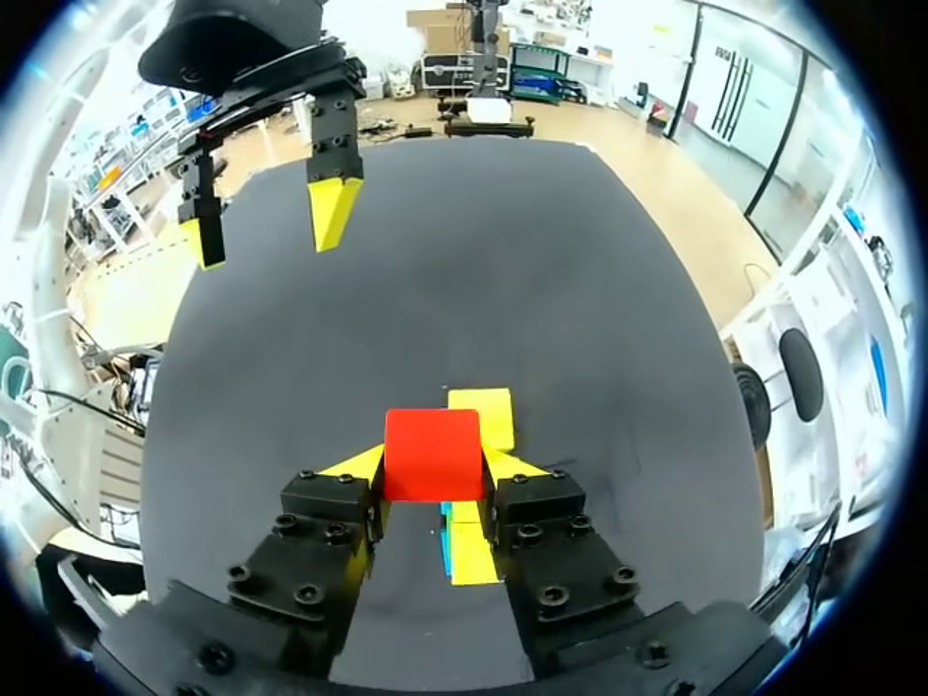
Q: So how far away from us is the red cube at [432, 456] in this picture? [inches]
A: 3.5
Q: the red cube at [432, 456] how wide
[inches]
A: 1.2
